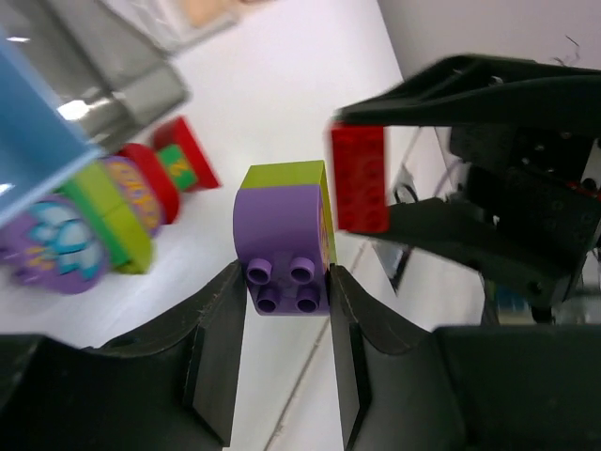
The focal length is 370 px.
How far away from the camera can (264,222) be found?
0.132 metres

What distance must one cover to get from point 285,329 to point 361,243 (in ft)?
0.638

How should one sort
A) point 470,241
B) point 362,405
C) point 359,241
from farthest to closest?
point 359,241
point 470,241
point 362,405

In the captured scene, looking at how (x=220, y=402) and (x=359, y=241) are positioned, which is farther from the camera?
(x=359, y=241)

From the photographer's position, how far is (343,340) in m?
0.100

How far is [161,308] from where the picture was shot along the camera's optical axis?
0.947 ft

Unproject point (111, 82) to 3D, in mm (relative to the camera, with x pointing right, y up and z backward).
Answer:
(-142, 106, -268)

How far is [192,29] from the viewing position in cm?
32.7

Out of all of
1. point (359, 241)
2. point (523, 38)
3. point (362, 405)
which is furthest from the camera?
point (523, 38)

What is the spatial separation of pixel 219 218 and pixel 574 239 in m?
0.266

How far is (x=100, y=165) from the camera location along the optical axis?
229 millimetres

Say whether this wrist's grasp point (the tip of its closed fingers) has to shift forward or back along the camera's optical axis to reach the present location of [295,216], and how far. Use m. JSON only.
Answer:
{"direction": "back", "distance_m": 0.019}

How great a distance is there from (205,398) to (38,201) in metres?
0.180

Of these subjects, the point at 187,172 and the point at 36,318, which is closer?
the point at 36,318

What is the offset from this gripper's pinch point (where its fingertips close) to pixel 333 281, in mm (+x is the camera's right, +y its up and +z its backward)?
(17, 0, 26)

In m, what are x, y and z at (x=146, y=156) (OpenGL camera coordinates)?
(-0.110, 0.048, -0.254)

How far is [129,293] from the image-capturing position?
270 mm

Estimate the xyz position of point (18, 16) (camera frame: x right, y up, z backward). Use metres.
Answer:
(-0.176, 0.129, -0.225)

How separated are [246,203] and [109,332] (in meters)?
0.187

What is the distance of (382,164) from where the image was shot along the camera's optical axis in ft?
0.649

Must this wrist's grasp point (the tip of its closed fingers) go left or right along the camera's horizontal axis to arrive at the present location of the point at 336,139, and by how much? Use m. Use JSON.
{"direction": "right", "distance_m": 0.024}

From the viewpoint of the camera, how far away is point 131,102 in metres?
0.278

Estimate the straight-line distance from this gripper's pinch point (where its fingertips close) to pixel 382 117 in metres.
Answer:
0.096

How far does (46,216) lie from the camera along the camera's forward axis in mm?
205

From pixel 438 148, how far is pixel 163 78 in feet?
2.336

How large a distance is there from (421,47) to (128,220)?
673mm

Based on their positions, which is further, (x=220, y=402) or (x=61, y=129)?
(x=61, y=129)
